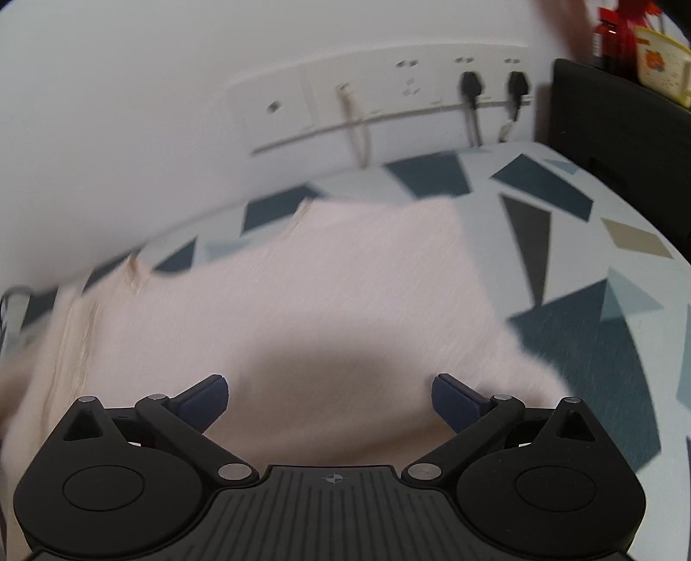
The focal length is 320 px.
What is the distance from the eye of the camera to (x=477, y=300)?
0.617 ft

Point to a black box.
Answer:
[618, 143]

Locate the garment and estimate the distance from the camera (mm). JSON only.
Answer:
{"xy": [328, 302], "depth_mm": 213}

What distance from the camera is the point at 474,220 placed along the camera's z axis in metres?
0.280

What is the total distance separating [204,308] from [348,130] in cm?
28.0

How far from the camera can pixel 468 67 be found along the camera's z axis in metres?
0.316

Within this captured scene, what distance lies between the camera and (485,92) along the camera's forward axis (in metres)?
0.342

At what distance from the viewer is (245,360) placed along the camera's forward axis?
0.655 ft

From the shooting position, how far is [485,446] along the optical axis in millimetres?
66

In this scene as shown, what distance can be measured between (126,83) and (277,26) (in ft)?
0.613

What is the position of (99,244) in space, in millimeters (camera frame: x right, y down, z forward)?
(-340, -88, 388)

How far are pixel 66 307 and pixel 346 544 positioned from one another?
1.129ft

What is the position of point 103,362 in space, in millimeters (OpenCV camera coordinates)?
(-178, 46, 210)

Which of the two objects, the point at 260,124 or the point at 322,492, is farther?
the point at 260,124

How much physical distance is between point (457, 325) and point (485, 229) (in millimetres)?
140

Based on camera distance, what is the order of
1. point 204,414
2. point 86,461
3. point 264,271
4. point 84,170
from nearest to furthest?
point 86,461 < point 204,414 < point 264,271 < point 84,170

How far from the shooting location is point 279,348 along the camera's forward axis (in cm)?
20.0

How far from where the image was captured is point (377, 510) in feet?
0.158

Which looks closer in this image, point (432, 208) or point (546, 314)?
point (546, 314)
